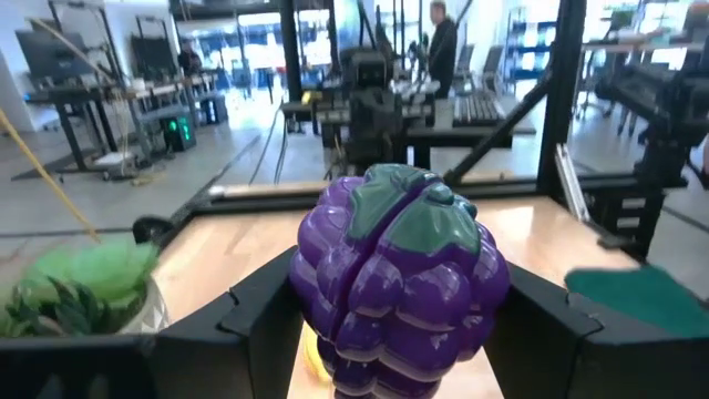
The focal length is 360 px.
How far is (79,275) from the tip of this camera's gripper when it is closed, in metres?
0.246

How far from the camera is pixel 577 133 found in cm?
419.0

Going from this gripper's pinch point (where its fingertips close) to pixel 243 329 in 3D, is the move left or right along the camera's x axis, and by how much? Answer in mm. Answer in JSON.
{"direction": "left", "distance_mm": 29}

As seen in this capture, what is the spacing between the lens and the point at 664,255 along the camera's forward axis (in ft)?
6.697

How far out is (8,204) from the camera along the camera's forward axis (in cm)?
316.0

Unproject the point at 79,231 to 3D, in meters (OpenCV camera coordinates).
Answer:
(-2.076, 0.209, 2.650)

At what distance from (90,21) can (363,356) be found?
5.056 m

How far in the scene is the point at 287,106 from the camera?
3.880ft

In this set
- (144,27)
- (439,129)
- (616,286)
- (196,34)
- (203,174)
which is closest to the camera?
(616,286)

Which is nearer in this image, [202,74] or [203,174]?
[203,174]

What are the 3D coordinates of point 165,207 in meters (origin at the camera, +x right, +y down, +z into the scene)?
(-1.615, 0.040, 3.006)

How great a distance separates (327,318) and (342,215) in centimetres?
2.4

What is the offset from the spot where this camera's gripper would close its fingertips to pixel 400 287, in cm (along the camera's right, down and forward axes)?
(-0.2, -0.2, -3.9)

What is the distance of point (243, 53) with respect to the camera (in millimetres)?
4913

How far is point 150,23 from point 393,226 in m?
5.720

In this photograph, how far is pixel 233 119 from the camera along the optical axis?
208.14 inches

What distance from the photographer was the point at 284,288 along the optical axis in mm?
79

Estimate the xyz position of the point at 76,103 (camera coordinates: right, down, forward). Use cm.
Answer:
(-272.8, -96.8, 345.3)

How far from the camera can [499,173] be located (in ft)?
2.703

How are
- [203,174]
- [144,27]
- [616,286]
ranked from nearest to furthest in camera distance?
[616,286] → [203,174] → [144,27]

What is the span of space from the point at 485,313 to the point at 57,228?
11.355 feet

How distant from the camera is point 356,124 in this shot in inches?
20.37

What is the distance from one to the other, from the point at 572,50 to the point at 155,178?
12.974 ft

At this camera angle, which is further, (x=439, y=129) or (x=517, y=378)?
(x=439, y=129)

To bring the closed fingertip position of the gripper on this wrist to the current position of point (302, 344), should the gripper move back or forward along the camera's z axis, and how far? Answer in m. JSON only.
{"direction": "forward", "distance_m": 0.284}

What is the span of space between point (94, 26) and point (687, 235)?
18.156ft

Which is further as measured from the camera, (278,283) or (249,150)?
(249,150)
